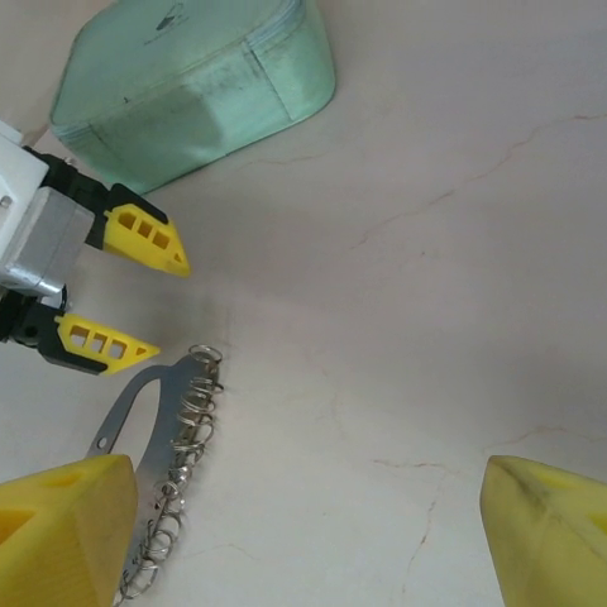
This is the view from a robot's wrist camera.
Is moving up or moving down in the wrist cam view what aims the gripper at the mint-green case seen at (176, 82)?
up
How far is the mint-green case beyond where the jaws currently end, along the gripper axis, in inches? No need to be exact.
roughly 15 inches
Is the target, the mint-green case, left or right of where the fingers are?
left
